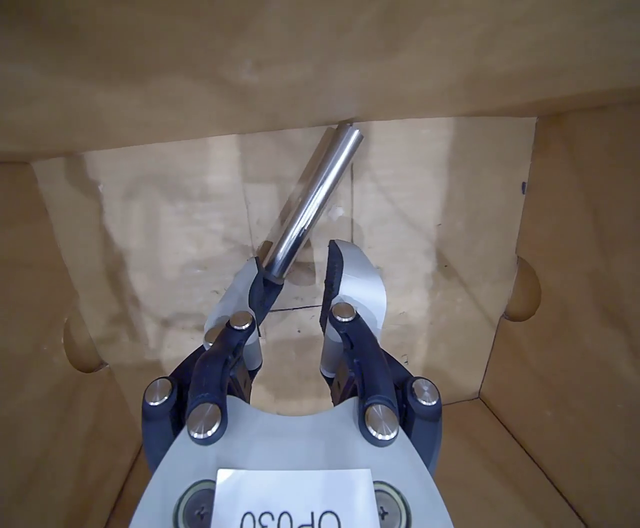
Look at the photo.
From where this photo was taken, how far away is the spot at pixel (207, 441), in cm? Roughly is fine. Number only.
5
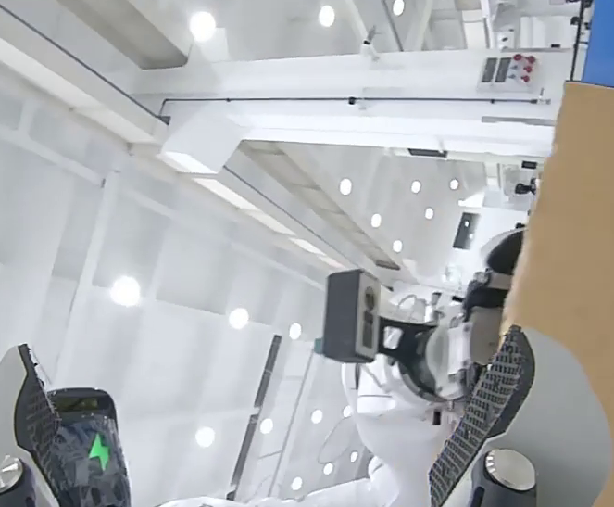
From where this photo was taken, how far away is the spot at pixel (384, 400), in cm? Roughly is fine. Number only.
45
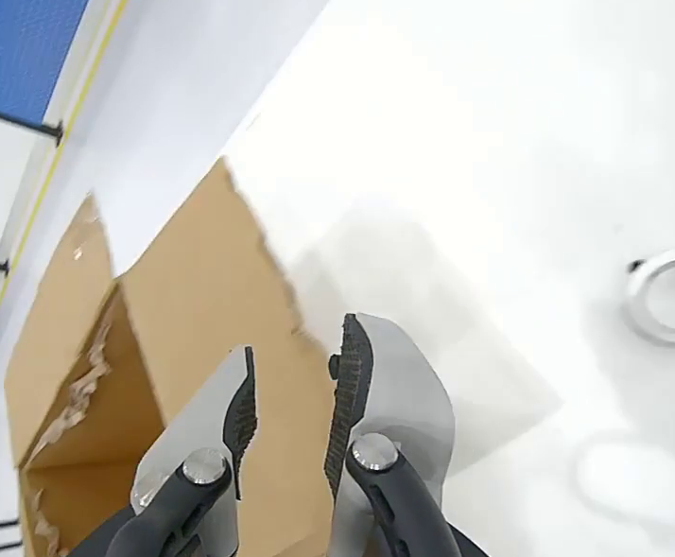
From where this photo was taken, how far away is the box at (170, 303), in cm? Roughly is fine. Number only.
29
